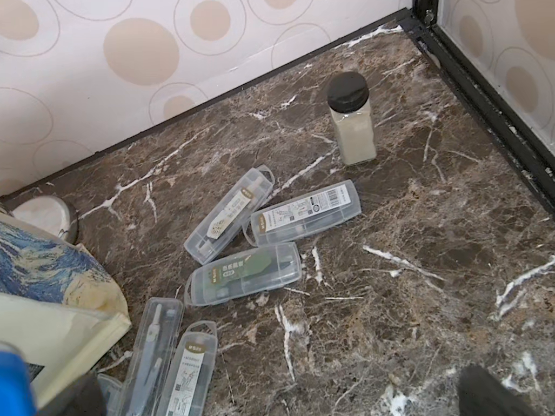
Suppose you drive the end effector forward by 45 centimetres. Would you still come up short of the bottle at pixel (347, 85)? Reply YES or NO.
NO.
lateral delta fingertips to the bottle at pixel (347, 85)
Close to 6.7 centimetres right.
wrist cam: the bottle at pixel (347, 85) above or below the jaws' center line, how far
Just 0.6 centimetres up.
